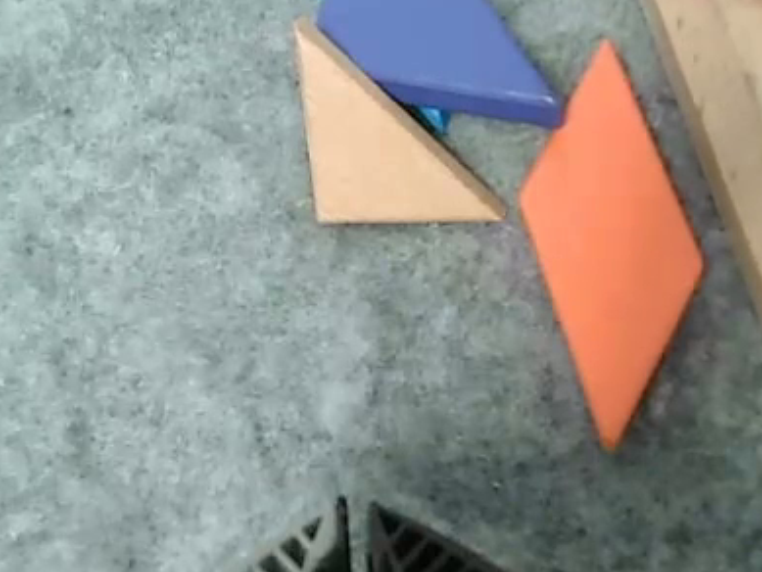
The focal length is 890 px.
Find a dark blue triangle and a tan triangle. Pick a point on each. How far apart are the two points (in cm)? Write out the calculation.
Dark blue triangle: at (426, 14), depth ≈ 15.6 cm
Tan triangle: at (375, 157), depth ≈ 14.7 cm
Offset in the image plane ≈ 2.8 cm
Depth offset = 15.6 - 14.7 = 0.9 cm
Total distance = √(offset in the image plane² + depth offset²) = √(2.8² + 0.9²) = 2.9 cm
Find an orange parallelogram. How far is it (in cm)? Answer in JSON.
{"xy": [610, 257], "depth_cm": 14.1}
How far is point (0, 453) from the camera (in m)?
0.152
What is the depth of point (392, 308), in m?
0.151
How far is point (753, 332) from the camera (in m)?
0.143
